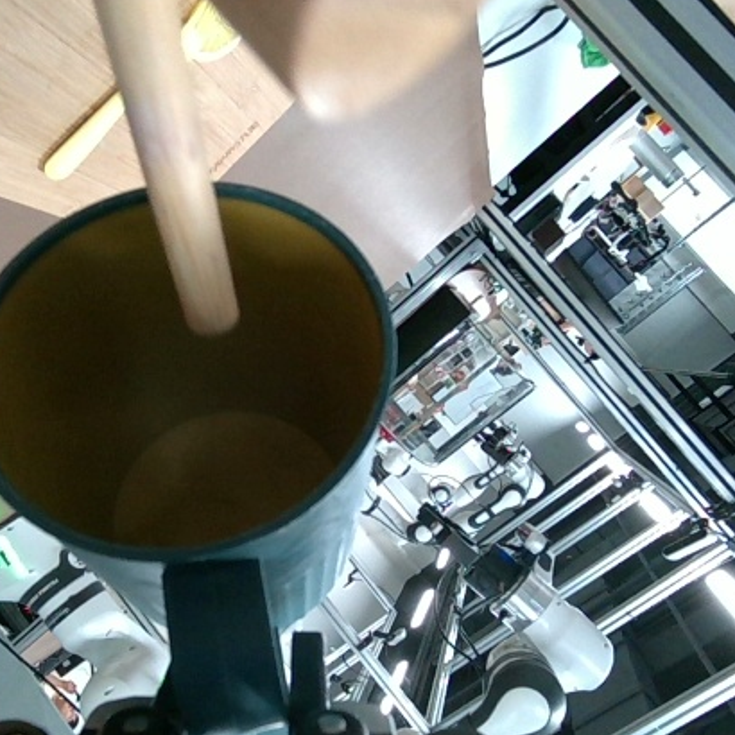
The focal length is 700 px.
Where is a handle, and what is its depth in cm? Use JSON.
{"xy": [138, 22], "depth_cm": 9.3}
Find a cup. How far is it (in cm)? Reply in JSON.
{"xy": [155, 443], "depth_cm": 21.3}
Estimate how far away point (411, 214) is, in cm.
126.4
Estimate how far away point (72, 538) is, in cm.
11.6
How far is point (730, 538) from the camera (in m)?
1.627
